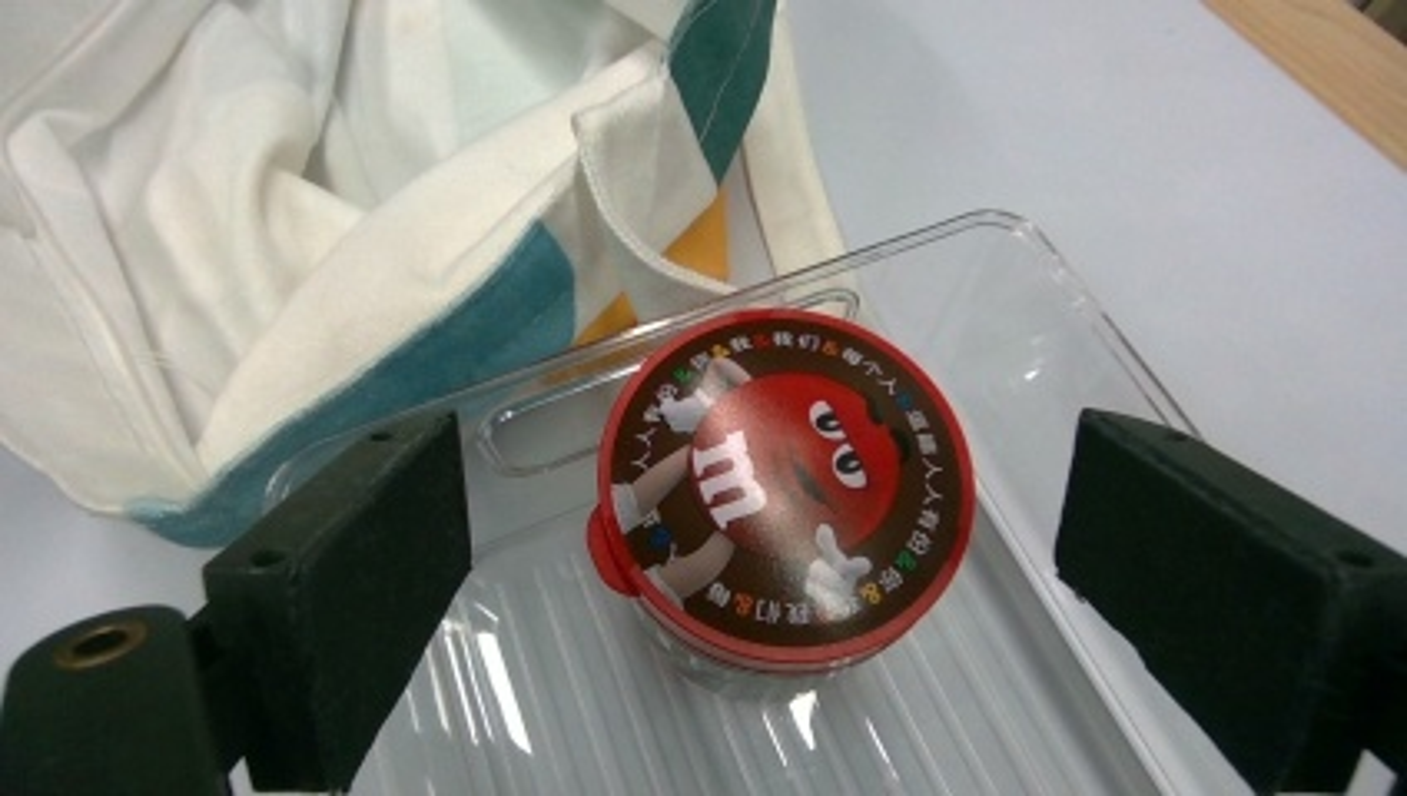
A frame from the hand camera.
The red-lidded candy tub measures 63 millimeters across.
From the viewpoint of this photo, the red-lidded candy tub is 119 millimeters away.
